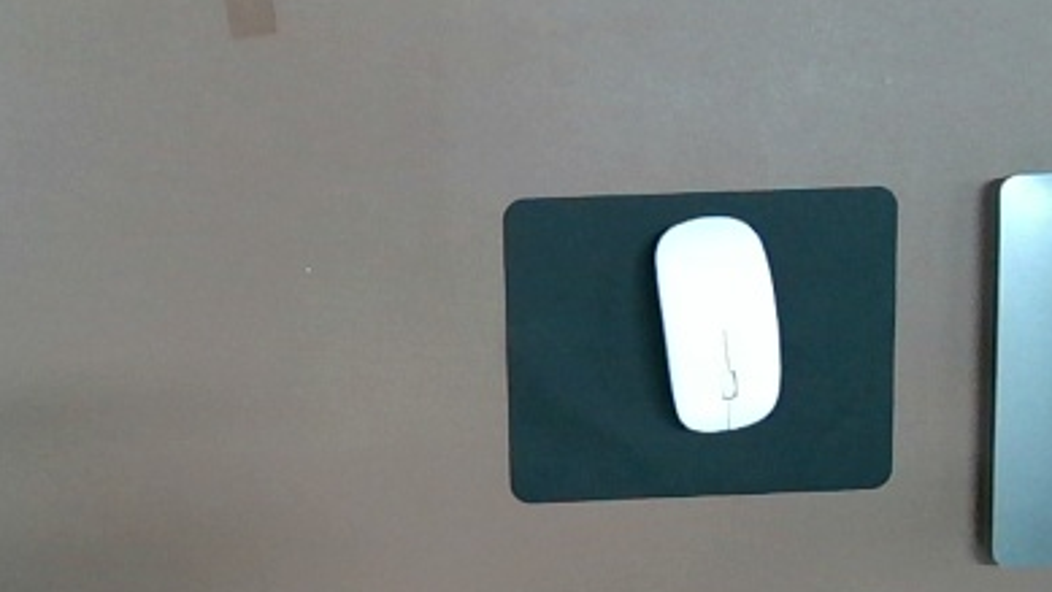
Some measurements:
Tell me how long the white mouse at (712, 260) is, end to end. 111 millimeters
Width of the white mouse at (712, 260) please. 59 millimeters
